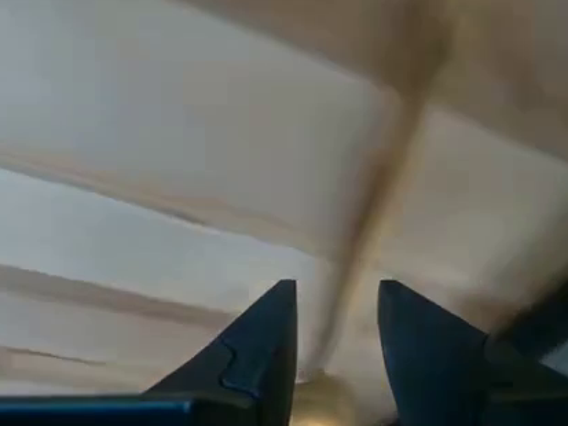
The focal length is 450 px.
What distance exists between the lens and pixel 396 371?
0.090 meters

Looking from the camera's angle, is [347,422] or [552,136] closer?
[552,136]

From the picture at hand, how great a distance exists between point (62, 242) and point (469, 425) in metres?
0.117

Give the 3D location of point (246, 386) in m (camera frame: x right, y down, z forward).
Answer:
(-0.005, 0.023, 0.059)

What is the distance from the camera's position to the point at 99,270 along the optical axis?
140 mm

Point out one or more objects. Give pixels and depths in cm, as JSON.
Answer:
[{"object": "blurred handle", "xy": [383, 208], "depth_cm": 12.3}]

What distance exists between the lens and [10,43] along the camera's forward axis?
3.62 inches

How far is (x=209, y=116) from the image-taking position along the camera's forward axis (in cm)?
10.3

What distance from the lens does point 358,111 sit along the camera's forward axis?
102mm

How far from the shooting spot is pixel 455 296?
149 mm

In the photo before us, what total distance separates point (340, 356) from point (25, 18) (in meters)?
0.147

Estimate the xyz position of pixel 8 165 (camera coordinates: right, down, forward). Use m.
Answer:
(-0.068, -0.012, 0.113)

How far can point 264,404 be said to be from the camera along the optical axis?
61 mm

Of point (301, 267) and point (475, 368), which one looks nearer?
point (475, 368)

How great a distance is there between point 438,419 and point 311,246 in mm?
69

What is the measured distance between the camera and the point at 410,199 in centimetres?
12.1

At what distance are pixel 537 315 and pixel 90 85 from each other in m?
0.151

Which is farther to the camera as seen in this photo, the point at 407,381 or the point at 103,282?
the point at 103,282
